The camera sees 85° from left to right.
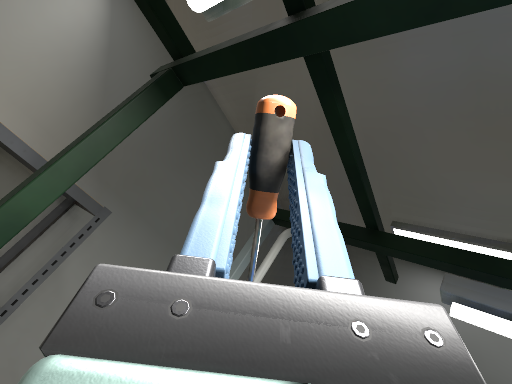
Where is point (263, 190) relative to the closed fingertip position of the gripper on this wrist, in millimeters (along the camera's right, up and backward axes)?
(-4, -24, 8)

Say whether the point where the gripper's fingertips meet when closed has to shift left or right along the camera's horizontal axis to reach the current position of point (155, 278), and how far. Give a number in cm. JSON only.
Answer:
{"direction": "left", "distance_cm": 3.1}

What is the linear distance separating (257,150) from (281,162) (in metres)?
0.015

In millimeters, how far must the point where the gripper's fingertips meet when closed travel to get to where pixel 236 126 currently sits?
1868

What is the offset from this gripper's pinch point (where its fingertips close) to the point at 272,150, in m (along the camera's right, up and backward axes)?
(0.001, -0.002, 0.013)

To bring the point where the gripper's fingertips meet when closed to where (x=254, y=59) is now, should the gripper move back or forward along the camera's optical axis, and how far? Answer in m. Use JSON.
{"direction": "forward", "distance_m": 0.161}

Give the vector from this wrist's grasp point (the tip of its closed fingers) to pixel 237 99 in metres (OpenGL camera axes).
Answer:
(-0.124, 0.556, -1.579)

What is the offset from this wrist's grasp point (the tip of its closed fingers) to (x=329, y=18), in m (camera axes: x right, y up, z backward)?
(0.057, 0.128, -0.080)

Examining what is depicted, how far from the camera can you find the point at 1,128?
0.820 metres

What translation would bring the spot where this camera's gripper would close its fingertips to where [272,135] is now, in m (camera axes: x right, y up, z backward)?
(0.001, 0.006, 0.015)

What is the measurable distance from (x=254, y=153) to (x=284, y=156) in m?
0.017

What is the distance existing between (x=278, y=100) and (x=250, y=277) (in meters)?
0.106

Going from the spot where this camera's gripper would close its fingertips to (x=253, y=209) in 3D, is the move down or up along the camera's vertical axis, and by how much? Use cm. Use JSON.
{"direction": "down", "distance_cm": 3.5}

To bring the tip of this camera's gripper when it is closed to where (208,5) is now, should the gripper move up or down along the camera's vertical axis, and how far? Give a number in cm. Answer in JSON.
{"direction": "up", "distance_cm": 15.6}

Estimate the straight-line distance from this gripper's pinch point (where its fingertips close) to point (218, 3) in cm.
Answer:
21.4

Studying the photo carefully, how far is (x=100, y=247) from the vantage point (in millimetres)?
1480

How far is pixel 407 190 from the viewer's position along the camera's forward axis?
152.2 cm

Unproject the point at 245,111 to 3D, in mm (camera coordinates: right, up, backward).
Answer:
(-68, 519, -1791)

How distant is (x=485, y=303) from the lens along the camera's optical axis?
429mm

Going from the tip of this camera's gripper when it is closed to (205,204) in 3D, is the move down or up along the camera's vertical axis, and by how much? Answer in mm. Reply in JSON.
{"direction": "down", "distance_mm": 30}
